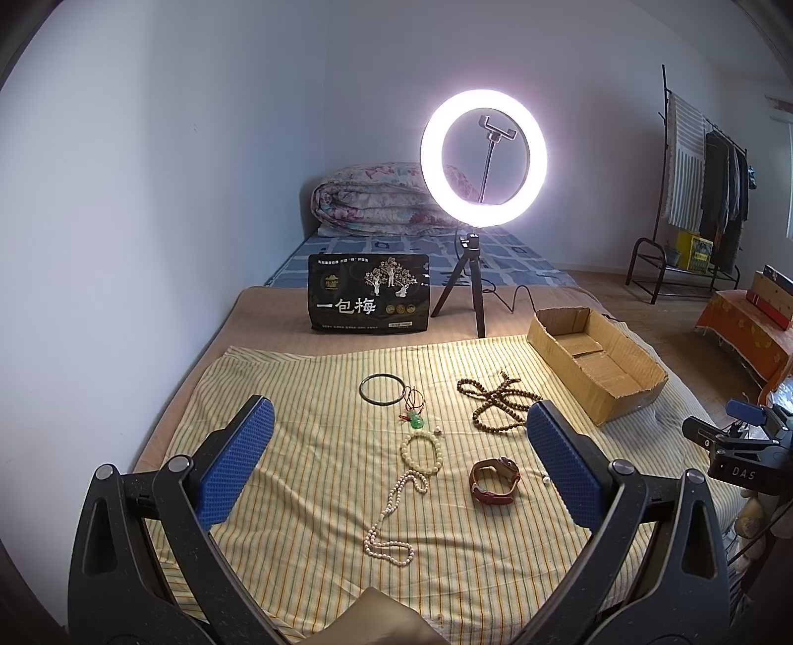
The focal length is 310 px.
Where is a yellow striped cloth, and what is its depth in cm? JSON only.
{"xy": [483, 569], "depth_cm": 21.4}
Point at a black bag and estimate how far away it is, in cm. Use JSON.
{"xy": [356, 292], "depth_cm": 58.0}
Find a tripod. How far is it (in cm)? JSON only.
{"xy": [469, 242], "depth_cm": 56.6}
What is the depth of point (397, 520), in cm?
27.3
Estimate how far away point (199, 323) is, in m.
0.524
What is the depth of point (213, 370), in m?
0.463
